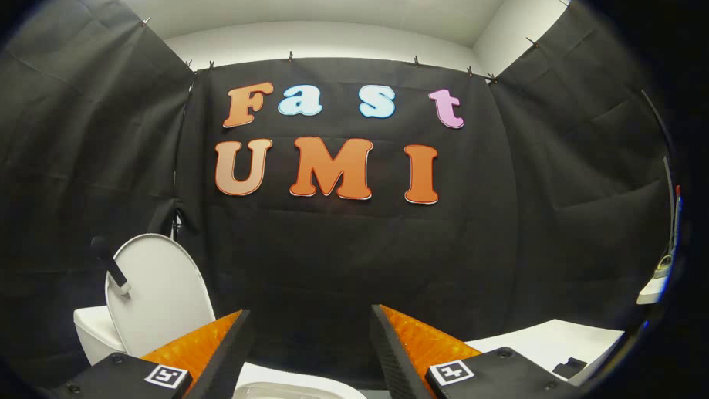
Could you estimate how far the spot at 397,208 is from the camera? Approx. 1.23m
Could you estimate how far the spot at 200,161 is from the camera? Approx. 1.26m
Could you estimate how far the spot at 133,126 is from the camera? Approx. 0.86m
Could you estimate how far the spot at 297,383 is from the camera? Approx. 0.52m
